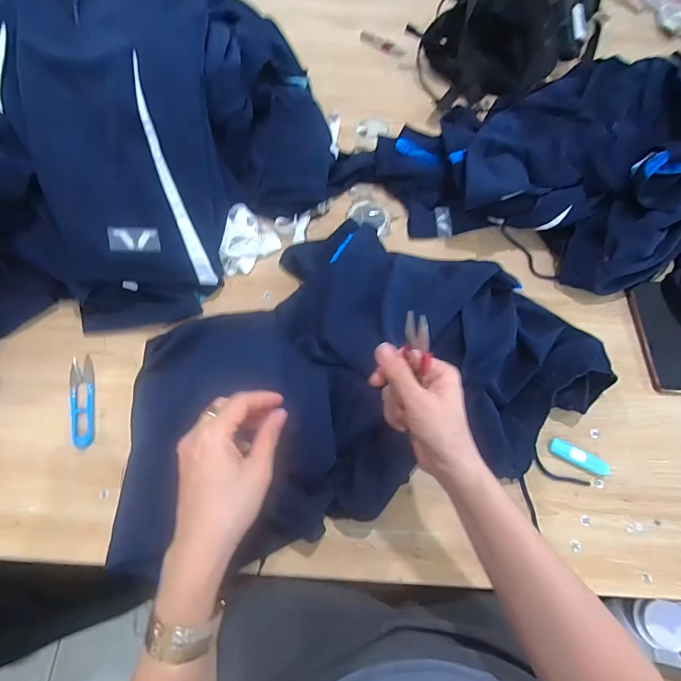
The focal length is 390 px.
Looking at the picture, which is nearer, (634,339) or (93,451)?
(93,451)

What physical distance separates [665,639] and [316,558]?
445 millimetres

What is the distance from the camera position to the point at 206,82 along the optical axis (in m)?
0.432

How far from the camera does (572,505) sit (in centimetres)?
45.2

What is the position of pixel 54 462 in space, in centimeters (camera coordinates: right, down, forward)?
(-34.0, 14.5, 46.0)

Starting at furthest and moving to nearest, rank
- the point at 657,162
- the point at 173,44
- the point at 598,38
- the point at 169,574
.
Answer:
the point at 598,38 → the point at 657,162 → the point at 173,44 → the point at 169,574

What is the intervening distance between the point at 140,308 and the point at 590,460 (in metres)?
0.608

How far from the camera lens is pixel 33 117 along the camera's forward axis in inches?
16.56

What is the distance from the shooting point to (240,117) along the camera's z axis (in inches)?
19.77

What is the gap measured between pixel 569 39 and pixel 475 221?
0.406 metres

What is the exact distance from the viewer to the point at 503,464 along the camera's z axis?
433 mm

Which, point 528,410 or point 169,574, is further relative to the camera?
point 528,410

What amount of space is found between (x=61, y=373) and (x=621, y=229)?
77.4cm

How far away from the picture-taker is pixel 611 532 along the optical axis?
17.41 inches

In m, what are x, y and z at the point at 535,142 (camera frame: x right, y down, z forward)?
(0.265, -0.269, 0.526)

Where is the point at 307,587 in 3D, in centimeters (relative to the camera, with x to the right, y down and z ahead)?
(-3.6, 27.0, 42.2)

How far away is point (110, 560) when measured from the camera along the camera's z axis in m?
0.412

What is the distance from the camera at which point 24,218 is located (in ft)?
1.492

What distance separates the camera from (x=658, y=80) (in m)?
0.524

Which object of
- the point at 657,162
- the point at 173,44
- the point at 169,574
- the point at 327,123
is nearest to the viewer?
the point at 169,574

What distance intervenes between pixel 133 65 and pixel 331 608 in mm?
625

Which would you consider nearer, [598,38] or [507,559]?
[507,559]

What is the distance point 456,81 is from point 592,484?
70.0 cm
